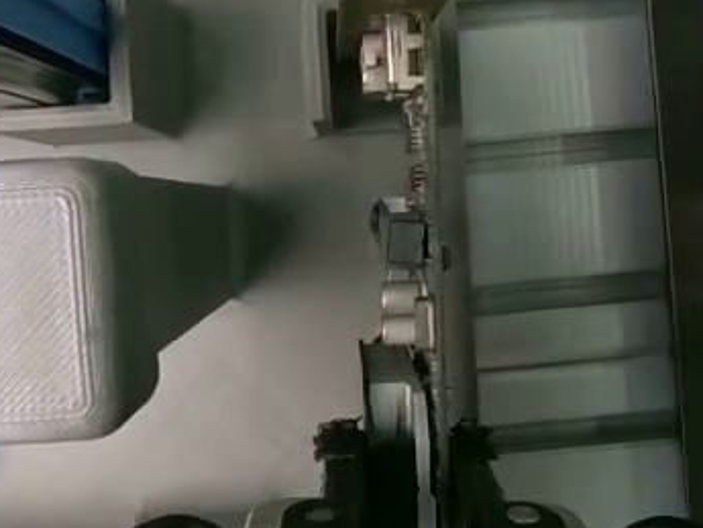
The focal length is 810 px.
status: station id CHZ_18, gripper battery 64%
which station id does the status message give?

the station id is CHZ_18.

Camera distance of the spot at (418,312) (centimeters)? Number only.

15.4

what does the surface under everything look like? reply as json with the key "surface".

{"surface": "plain, smooth and grey"}

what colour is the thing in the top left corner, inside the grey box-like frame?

it's mostly blue.

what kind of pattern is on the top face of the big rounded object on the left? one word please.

lines

